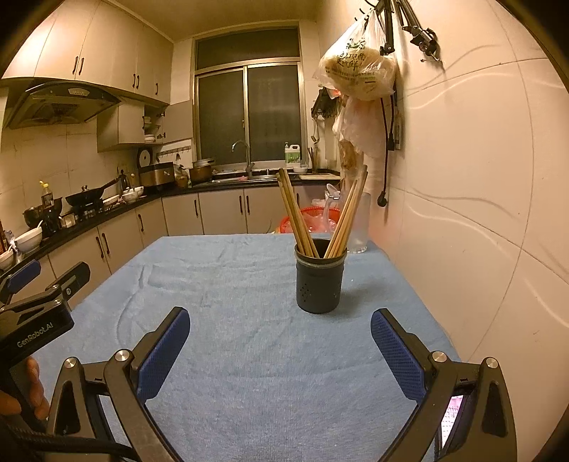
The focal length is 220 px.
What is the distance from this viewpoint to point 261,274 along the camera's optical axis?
0.456 m

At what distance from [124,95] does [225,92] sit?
104.4 centimetres

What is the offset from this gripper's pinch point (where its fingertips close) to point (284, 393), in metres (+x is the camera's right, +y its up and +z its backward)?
(0.003, -0.128, -0.073)

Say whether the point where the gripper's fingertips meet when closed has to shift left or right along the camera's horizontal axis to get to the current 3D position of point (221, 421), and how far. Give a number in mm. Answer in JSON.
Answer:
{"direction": "left", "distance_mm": 62}

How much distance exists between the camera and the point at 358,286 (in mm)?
399

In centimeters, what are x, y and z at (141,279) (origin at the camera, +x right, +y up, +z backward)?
(-32.3, -7.8, -43.0)

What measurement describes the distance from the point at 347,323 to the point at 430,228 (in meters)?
0.348

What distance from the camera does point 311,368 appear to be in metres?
0.234

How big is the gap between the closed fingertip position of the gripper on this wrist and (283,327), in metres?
0.197

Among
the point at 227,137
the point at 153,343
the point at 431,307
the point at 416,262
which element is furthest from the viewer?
the point at 227,137

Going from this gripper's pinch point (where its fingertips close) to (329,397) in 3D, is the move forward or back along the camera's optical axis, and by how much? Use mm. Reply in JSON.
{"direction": "forward", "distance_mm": 64}

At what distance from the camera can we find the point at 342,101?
0.745 metres

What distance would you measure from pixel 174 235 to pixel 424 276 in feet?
5.860

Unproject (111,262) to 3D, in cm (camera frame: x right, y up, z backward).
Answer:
(-101.4, -10.1, -101.9)

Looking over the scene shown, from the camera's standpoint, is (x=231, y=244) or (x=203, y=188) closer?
(x=231, y=244)

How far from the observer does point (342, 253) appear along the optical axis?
1.044ft

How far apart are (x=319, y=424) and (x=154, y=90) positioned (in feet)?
7.858

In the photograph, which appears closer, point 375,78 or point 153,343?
point 153,343

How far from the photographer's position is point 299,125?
75.32 inches

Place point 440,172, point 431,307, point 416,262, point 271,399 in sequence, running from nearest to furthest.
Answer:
1. point 271,399
2. point 440,172
3. point 431,307
4. point 416,262

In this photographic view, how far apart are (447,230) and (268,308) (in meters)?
0.413

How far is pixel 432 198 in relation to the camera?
432 mm

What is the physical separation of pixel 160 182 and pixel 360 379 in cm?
179.7

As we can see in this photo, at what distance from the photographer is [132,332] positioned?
0.274 meters

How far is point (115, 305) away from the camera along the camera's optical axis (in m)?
0.333

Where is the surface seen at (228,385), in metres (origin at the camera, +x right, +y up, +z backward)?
(-0.060, -0.163, -0.212)

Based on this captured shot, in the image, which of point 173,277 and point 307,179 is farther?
point 307,179
